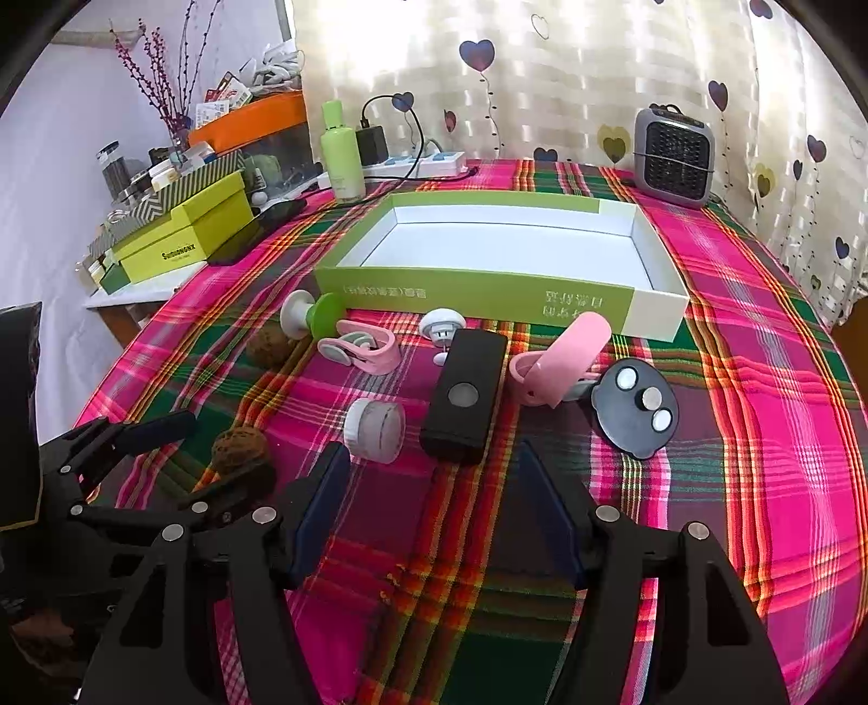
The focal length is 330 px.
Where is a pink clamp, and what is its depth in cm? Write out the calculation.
Pixel: (366, 346)
Edges: (354, 365), (368, 324)
Size in the image = sqrt((368 - 354)**2 + (365 - 324)**2) = 43 px
Actual size ~ 2.5 cm
Depth = focal length * actual size / size in the image = 330 * 2.5 / 43 = 19.2 cm
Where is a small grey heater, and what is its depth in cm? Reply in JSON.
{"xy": [673, 145], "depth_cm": 27.5}
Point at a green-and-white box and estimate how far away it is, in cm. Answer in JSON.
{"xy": [502, 255], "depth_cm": 25.7}
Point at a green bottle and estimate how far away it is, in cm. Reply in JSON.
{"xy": [339, 143], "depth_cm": 36.0}
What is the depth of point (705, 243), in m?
0.25
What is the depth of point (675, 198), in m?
0.32
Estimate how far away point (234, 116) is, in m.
0.41
